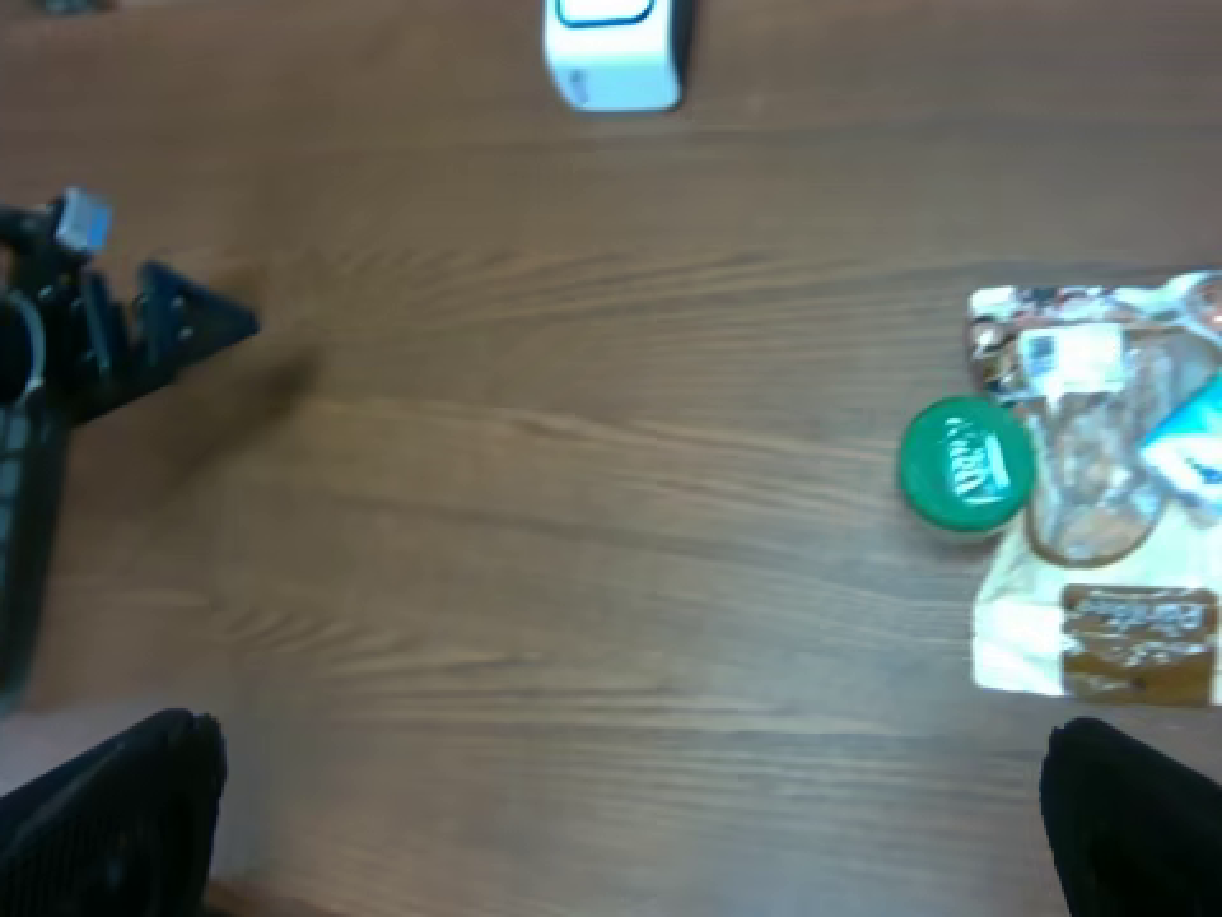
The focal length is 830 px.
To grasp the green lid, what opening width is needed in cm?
approximately 6.1 cm
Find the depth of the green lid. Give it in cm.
approximately 40.0 cm
